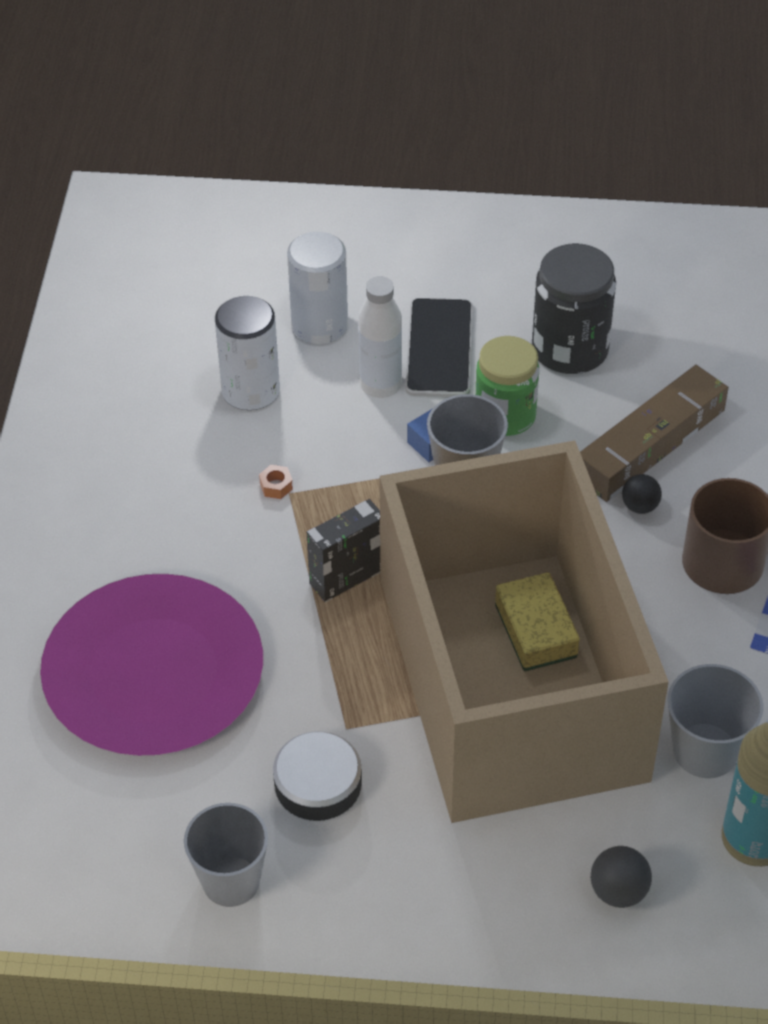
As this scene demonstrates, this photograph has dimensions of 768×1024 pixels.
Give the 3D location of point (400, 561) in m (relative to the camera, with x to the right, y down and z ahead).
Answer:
(0.016, 0.048, 2.009)

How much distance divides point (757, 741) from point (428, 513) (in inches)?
16.72

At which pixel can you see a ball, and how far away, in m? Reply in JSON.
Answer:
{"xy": [621, 876], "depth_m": 1.893}

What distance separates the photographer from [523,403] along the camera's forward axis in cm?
226.2

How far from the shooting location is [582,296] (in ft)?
7.43

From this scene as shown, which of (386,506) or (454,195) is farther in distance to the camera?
(454,195)

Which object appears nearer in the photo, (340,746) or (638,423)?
(340,746)

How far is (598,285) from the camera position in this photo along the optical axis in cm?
227.0

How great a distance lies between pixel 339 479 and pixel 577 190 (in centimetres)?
139.4

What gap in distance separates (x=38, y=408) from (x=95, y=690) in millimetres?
398

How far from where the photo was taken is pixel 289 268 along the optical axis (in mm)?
2325

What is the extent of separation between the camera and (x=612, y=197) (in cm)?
349.9

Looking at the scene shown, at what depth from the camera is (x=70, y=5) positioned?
3.84m

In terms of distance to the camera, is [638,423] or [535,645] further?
[638,423]

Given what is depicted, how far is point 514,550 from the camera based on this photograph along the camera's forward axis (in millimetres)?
2167

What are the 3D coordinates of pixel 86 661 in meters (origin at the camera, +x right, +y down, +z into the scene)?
(-0.301, 0.151, 2.107)

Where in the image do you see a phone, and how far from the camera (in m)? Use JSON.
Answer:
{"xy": [439, 347], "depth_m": 2.380}

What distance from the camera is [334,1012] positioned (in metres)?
1.65

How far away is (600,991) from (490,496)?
50.3 cm
